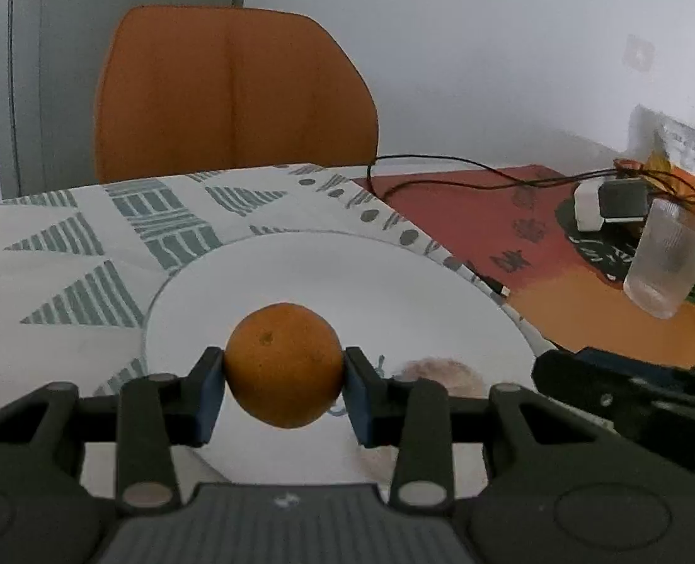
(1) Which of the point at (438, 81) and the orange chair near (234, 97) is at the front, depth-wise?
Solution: the orange chair near (234, 97)
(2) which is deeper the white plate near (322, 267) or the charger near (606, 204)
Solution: The charger lies farther out.
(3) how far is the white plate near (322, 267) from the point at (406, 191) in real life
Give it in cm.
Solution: Approximately 25.4 centimetres.
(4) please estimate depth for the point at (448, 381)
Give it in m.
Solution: Close to 0.243 metres.
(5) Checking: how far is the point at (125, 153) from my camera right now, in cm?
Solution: The camera is 53.0 centimetres from the point at (125, 153).
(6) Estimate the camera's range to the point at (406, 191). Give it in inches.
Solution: Its depth is about 20.5 inches.
